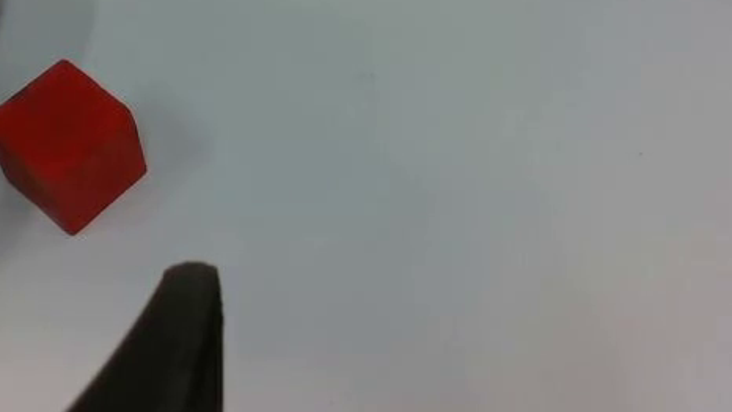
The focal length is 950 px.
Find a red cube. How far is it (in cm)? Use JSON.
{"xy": [63, 140], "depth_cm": 41.3}
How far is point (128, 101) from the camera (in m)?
0.487
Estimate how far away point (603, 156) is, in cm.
45.4
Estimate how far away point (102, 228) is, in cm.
44.0
